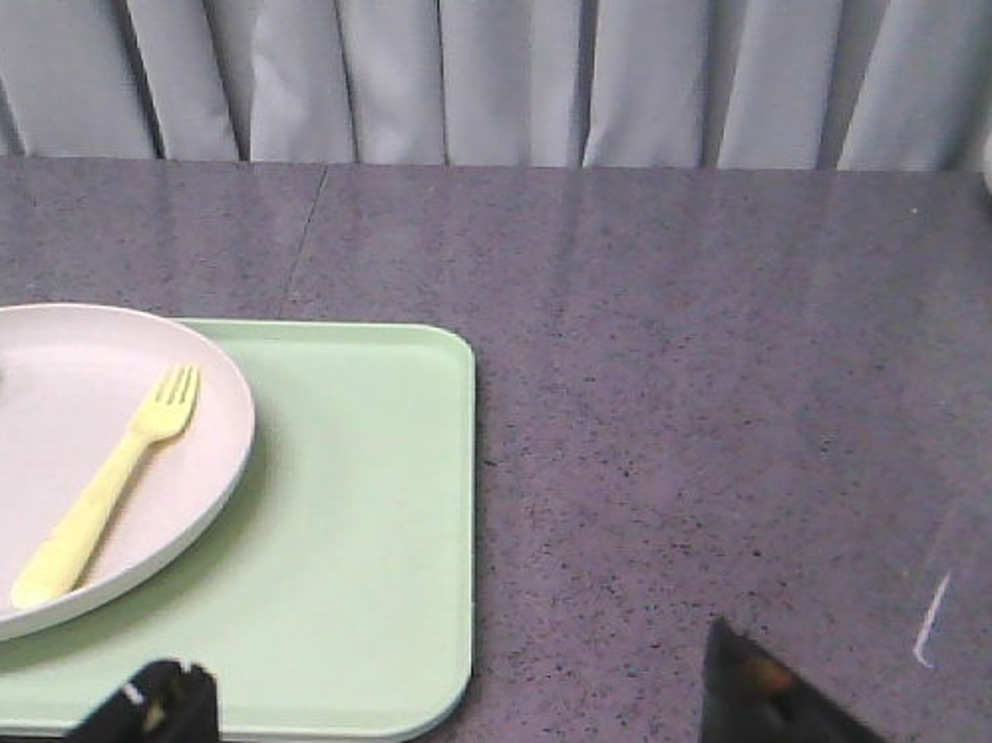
To tow the tray seen at (x=323, y=596) further from the centre of the photo, which side of it should the rope be tied to, left or right?
Left.
Tapping the tray seen at (x=323, y=596) on its right edge sends it which way, away from the centre or toward the centre of the image?
Away from the centre.
